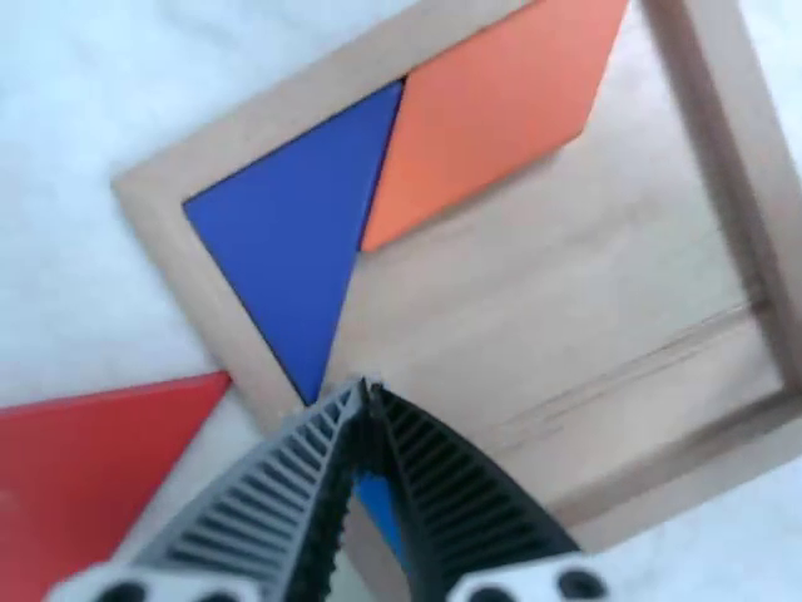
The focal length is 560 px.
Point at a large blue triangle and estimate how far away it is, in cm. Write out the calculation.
Pixel: (280, 225)
Opposite edges: (193, 199), (358, 244)
Apparent size = sqrt((358 - 193)^2 + (244 - 199)^2) = 171 px
Physical size ≈ 3.4 cm
Depth = focal length * physical size / apparent size = 560 * 3.4 / 171 = 11.1 cm
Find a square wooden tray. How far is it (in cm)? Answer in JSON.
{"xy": [594, 319], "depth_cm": 12.6}
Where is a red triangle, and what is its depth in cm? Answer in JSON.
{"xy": [84, 460], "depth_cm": 12.4}
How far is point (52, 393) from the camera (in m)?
0.13
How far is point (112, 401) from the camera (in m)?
0.12
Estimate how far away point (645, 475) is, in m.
0.13
